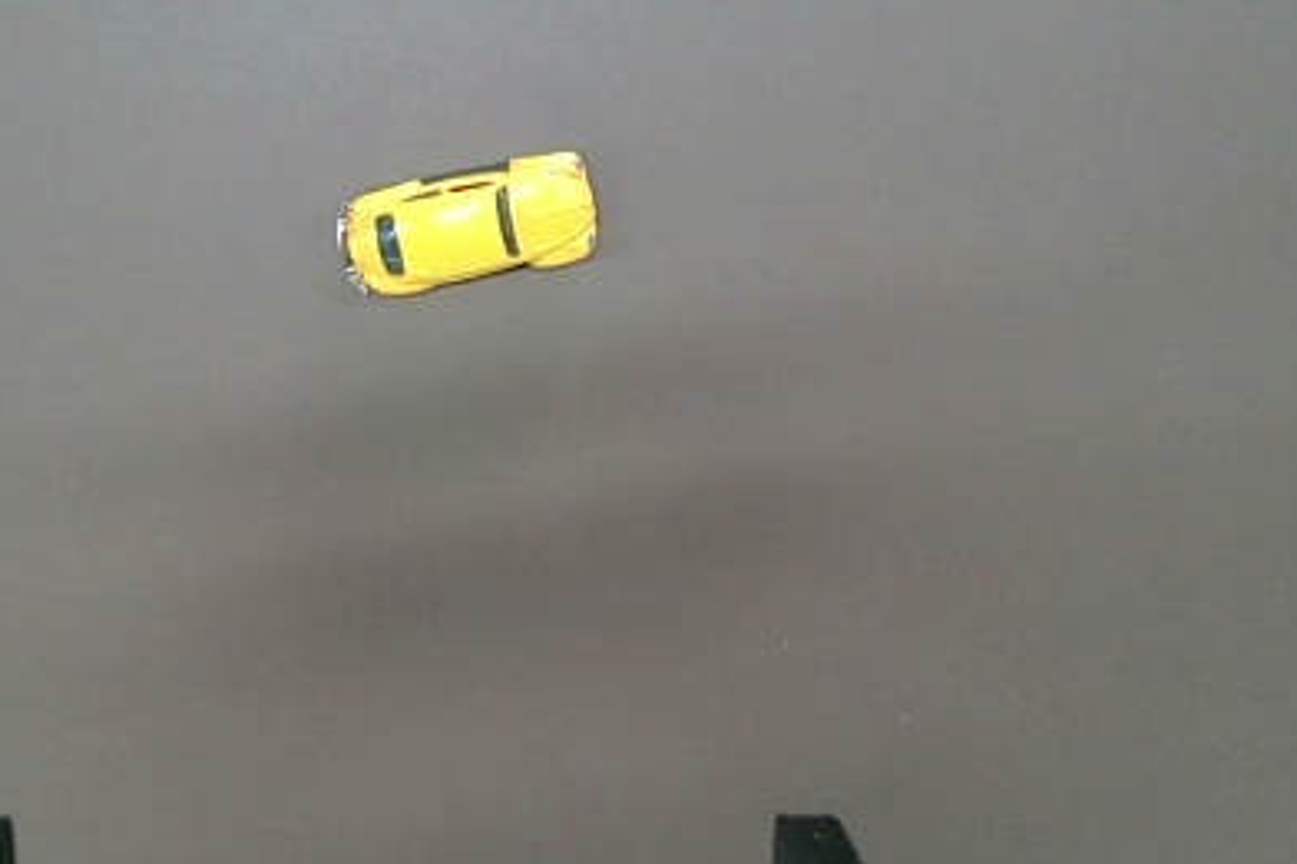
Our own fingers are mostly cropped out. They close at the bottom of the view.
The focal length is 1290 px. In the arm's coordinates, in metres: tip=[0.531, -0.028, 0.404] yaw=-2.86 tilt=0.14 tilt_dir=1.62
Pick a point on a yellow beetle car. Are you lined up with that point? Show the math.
Yellow beetle car: pixel (421, 236)
Spot straight below the gripper: (487, 281)
Gap right in the picture ≈ -0.025 m
Gap up in the picture ≈ 0.024 m
Picture right, in the arm's axes = (cos(yaw), sin(yaw)) = (cos(-2.86), sin(-2.86)) = (-0.961, -0.278)
Picture up, in the arm's axes = (-sin(yaw), cos(yaw)) = (0.278, -0.961)
Move = gap right × picture right + gap up × picture up = -0.025 × (-0.961, -0.278) + 0.024 × (0.278, -0.961) = (0.031, -0.016) m
New position = tip + move = (0.531, -0.028) + (0.031, -0.016) = (0.562, -0.044) m
Distance to move = √(0.031² + (-0.016)²) = 0.035 m
Lined up (within 0.02 m)? 0.035 ≥ 0.02, so no
